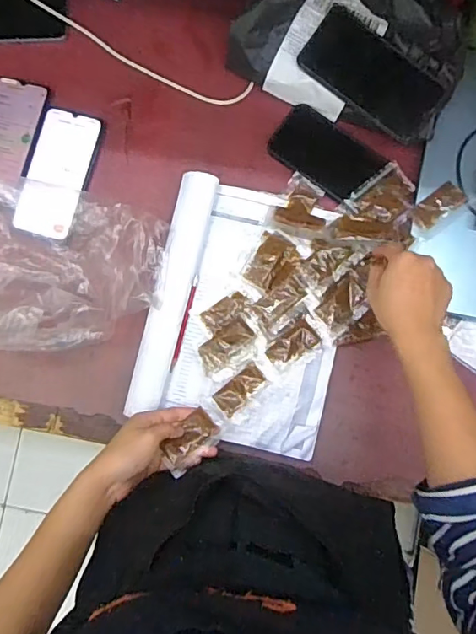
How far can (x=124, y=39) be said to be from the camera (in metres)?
0.65

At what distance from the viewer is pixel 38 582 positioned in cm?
41.9

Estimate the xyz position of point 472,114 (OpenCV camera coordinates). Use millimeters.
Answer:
(278, -241, 593)

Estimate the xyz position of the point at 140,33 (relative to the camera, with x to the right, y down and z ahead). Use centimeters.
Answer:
(-12.8, -37.2, 65.4)

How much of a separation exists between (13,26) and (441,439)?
2.505 ft

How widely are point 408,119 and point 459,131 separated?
6.5 cm

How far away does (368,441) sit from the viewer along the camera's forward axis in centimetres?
59.1

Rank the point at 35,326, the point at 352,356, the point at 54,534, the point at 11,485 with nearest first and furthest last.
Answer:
1. the point at 54,534
2. the point at 35,326
3. the point at 352,356
4. the point at 11,485

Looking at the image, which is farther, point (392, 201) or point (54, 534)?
point (392, 201)

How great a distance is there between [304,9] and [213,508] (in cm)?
54.5

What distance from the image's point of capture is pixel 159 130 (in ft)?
2.10

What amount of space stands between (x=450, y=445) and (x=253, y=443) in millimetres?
223

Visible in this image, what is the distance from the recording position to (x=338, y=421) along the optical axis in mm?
592

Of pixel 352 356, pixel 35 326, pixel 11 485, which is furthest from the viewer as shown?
pixel 11 485

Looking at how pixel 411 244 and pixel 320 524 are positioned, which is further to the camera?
pixel 411 244

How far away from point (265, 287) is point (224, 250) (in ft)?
0.23

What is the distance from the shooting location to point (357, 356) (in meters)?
0.59

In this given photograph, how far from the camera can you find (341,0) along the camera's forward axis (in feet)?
1.84

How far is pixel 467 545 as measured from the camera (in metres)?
0.39

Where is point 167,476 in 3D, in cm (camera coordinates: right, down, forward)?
(-7.3, 16.5, 51.4)

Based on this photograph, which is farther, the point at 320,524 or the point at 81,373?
the point at 81,373

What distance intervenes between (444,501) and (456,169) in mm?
382

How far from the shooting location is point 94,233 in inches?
22.37
